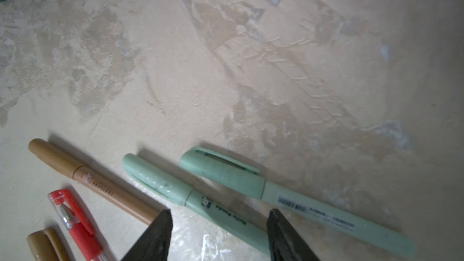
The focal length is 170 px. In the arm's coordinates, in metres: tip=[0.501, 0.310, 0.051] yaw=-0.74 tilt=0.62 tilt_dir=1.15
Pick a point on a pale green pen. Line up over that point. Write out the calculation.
Pale green pen: pixel (206, 163)
Going straight down, the gripper lands at: (225, 208)
Offset right in the image ≈ -0.012 m
Offset up in the image ≈ 0.028 m
Image right, in the arm's axes = (cos(yaw), sin(yaw)) = (cos(-0.74), sin(-0.74)) = (0.738, -0.674)
Image up, in the arm's axes = (-sin(yaw), cos(yaw)) = (0.674, 0.738)
Move = offset right × image right + offset up × image up = -0.012 × (0.738, -0.674) + 0.028 × (0.674, 0.738) = (0.010, 0.029) m
Target = tip + move = (0.501, 0.310) + (0.010, 0.029) = (0.511, 0.339) m
Distance to move = √(0.010² + 0.029²) = 0.031 m
Lined up to begin with (within 0.02 m)? 0.031 ≥ 0.02, so no
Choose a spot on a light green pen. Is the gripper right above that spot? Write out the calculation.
Light green pen: pixel (176, 191)
Going straight down, the gripper lands at: (225, 208)
Offset right in the image ≈ -0.034 m
Offset up in the image ≈ 0.010 m
Image right, in the arm's axes = (cos(yaw), sin(yaw)) = (cos(-0.74), sin(-0.74)) = (0.738, -0.674)
Image up, in the arm's axes = (-sin(yaw), cos(yaw)) = (0.674, 0.738)
Move = offset right × image right + offset up × image up = -0.034 × (0.738, -0.674) + 0.010 × (0.674, 0.738) = (-0.018, 0.030) m
Target = tip + move = (0.501, 0.310) + (-0.018, 0.030) = (0.483, 0.340) m
Distance to move = √((-0.018)² + 0.030²) = 0.035 m
Lined up (within 0.02 m)? 0.035 ≥ 0.02, so no
